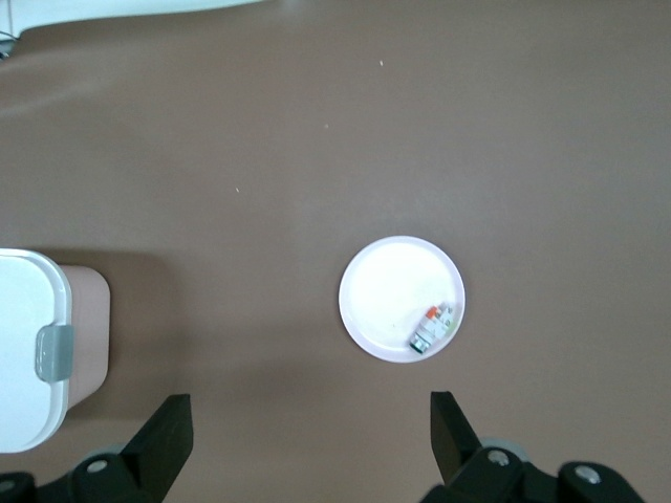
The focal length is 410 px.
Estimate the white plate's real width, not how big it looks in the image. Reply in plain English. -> The white plate measures 7.3 in across.
